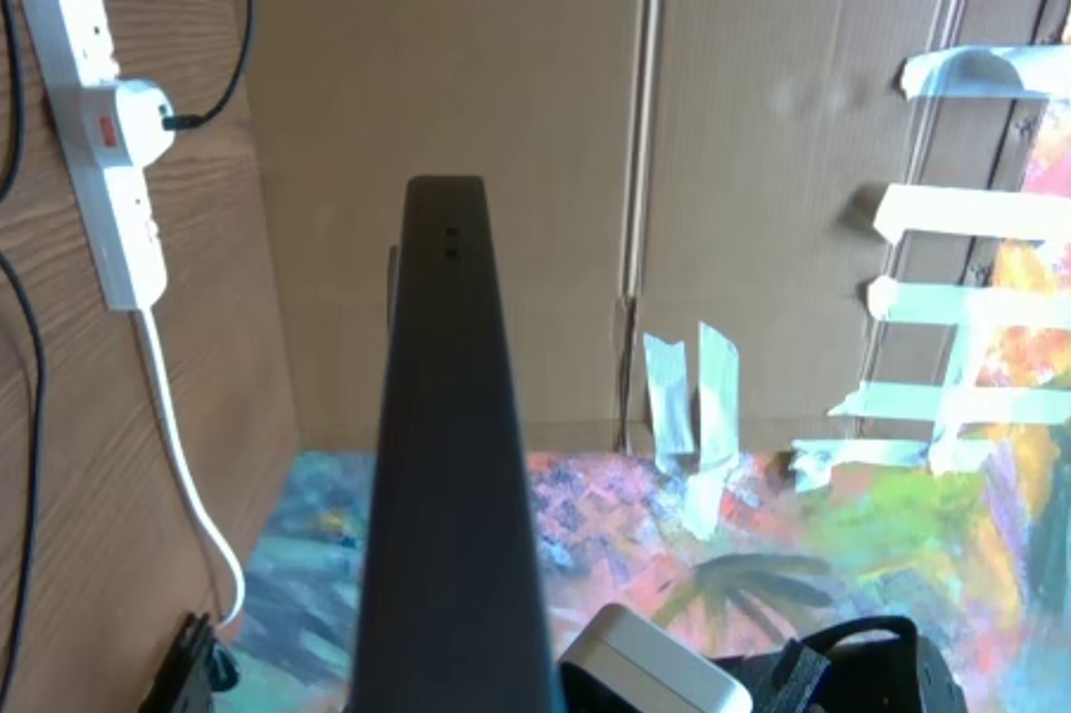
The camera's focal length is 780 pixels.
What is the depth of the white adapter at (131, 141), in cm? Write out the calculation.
Physical size ≈ 6.7 cm
Edges: (68, 159), (171, 131)
Size in the image = sqrt((171 - 68)^2 + (159 - 131)^2) = 107 px
Depth = focal length * physical size / size in the image = 780 * 6.7 / 107 = 48.8 cm
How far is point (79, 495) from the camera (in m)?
0.512
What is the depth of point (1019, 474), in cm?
106.4
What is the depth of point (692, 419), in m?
1.020
